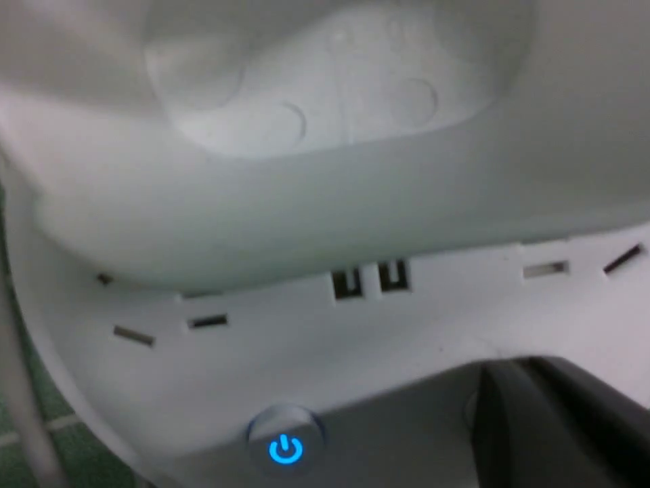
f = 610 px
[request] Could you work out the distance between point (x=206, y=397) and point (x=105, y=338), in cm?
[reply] 2 cm
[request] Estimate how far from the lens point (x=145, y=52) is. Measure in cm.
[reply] 10 cm
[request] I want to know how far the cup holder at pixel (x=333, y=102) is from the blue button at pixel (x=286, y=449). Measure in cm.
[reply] 7 cm
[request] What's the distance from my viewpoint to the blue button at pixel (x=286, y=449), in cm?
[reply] 12 cm
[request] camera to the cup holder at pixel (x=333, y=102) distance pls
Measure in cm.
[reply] 11 cm
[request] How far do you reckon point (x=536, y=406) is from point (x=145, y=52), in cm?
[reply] 9 cm
